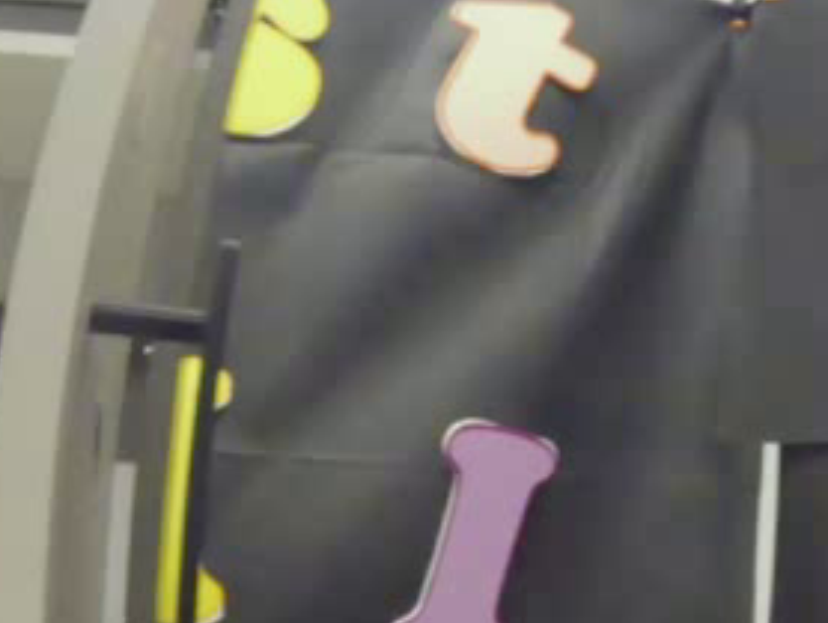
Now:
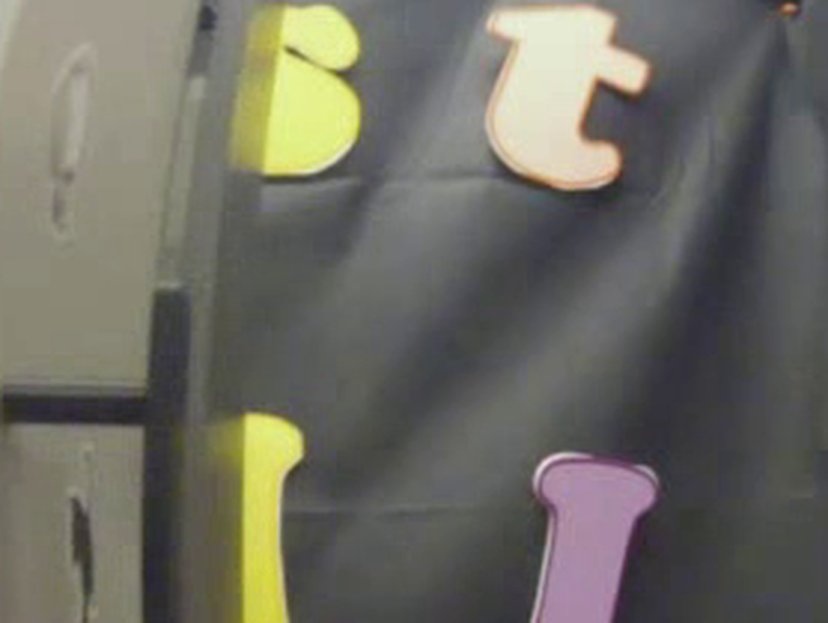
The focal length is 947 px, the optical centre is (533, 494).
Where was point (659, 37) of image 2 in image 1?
[610, 39]
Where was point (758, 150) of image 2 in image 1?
[689, 154]
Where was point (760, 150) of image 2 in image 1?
[691, 155]
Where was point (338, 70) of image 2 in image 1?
[304, 41]
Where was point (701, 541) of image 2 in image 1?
[593, 514]
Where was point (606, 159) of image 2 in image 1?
[544, 149]
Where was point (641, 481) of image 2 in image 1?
[543, 453]
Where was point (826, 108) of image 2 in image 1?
[758, 122]
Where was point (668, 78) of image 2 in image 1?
[613, 79]
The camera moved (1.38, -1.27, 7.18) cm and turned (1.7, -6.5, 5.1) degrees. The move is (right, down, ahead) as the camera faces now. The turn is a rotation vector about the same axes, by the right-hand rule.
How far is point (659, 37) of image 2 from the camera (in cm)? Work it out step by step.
In image 1: (610, 39)
Lens distortion: too large to triangulate
Estimated depth ≈ 109.3 cm
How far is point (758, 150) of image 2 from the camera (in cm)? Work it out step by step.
In image 1: (689, 154)
Lens distortion: too large to triangulate
Estimated depth ≈ 111.3 cm
